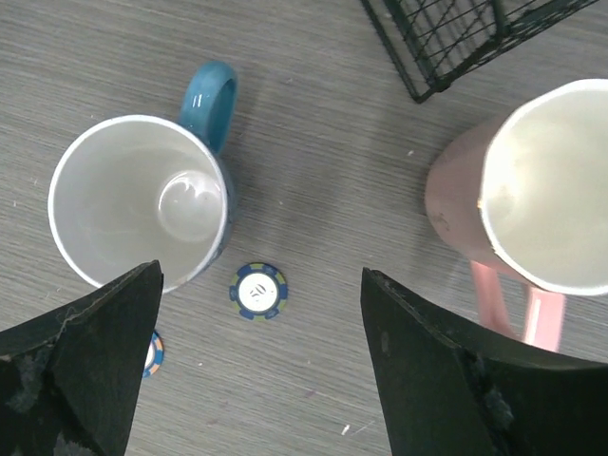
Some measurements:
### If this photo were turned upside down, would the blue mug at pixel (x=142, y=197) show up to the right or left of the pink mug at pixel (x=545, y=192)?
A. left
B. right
B

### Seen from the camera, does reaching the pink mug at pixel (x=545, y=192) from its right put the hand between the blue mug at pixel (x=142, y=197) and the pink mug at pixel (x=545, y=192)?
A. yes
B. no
B

